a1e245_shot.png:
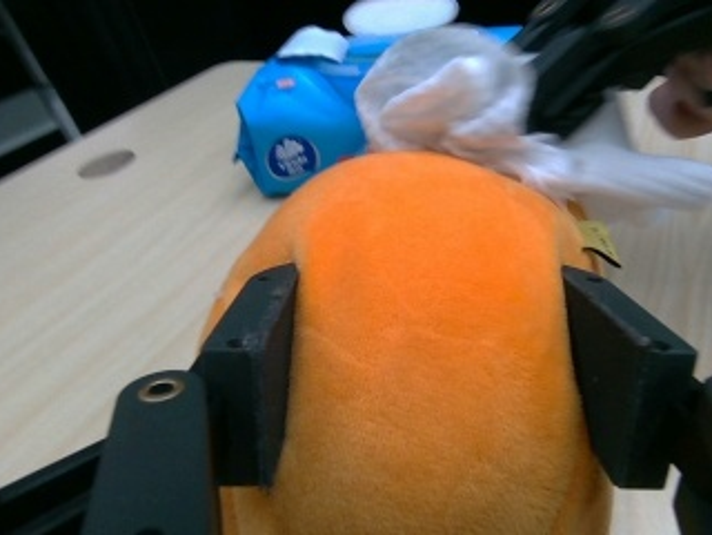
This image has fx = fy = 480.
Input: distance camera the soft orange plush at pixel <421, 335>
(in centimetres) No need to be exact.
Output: 8
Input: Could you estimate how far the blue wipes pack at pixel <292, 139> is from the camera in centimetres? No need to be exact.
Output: 30
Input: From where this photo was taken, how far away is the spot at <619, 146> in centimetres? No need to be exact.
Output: 13
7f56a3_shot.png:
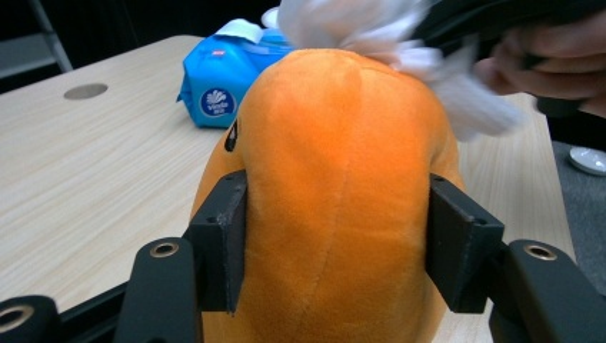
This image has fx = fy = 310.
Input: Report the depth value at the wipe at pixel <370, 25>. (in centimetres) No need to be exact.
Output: 11
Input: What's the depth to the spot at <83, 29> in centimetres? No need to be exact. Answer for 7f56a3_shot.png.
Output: 167
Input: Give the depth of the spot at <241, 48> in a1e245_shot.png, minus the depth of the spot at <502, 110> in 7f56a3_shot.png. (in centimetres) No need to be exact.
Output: 123
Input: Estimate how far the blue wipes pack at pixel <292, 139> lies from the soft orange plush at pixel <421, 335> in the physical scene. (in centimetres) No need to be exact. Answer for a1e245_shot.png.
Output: 25
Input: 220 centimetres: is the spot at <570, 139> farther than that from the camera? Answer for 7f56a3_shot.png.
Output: No
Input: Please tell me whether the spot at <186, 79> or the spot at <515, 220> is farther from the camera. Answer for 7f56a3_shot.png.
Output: spot at <186, 79>
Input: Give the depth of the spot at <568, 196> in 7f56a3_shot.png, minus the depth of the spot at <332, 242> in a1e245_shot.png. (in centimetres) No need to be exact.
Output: 107
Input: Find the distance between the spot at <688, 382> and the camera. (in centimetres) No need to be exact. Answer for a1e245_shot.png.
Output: 7
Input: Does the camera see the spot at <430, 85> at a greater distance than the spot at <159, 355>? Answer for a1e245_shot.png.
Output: No
